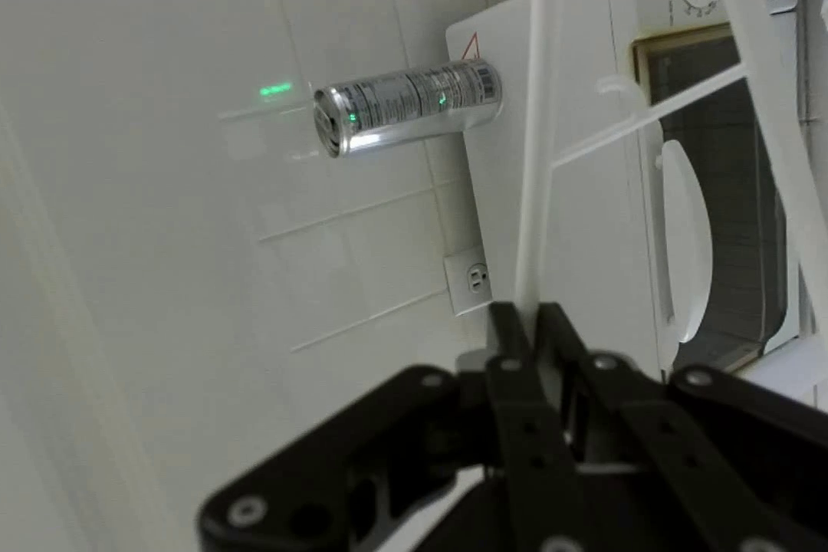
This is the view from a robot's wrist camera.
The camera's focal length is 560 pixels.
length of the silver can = 164 millimetres
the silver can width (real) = 57 millimetres
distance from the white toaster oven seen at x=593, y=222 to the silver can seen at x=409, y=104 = 176 millimetres
